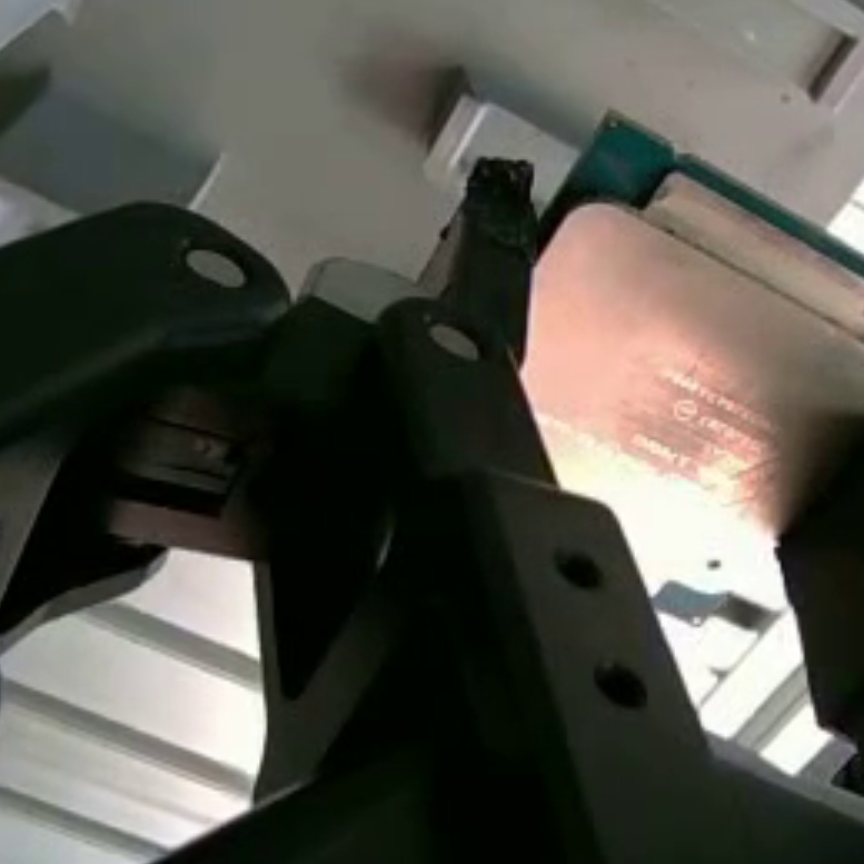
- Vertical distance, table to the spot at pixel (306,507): 15.5 centimeters
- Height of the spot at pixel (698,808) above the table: 19.3 centimeters
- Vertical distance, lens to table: 24.0 centimeters
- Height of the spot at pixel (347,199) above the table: 0.0 centimeters
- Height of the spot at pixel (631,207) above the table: 11.8 centimeters
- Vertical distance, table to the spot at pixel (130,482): 15.8 centimeters
